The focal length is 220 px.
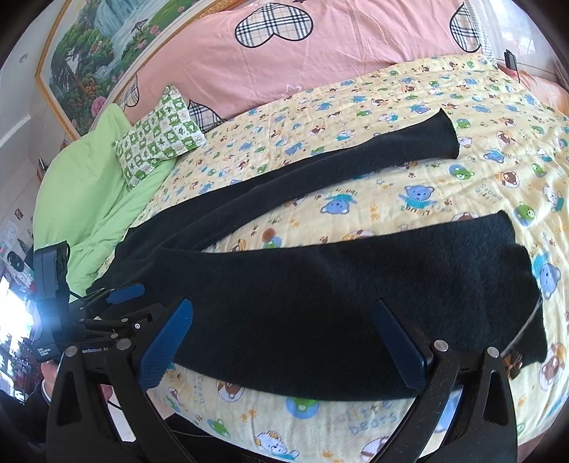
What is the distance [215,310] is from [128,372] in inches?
6.36

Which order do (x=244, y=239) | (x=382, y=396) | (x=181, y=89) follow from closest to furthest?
1. (x=382, y=396)
2. (x=244, y=239)
3. (x=181, y=89)

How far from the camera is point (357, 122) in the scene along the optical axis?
325mm

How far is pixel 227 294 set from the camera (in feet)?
0.69

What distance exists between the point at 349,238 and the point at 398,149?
12.5 centimetres

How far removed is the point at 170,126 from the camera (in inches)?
23.42

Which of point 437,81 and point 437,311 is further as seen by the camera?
point 437,81

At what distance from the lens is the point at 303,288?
16.9cm

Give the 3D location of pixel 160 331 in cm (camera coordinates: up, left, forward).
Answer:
(-4.0, 5.1, 7.4)

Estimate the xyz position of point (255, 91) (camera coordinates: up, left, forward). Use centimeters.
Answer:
(42.8, 8.2, 55.0)

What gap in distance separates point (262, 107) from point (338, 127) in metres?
0.34

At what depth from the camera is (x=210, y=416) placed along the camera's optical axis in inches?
5.35

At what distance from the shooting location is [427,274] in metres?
0.12

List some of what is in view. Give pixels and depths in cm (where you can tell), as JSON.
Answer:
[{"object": "pink sheet", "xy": [320, 46]}, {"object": "blanket", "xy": [89, 199]}, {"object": "pale yellow quilt", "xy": [409, 199], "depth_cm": 17.7}, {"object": "small pillow", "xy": [160, 139], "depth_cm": 60.3}]

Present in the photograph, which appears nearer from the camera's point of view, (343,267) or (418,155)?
(343,267)

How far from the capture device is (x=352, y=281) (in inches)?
5.86

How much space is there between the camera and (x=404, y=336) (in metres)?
0.07

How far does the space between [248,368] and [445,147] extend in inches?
11.52
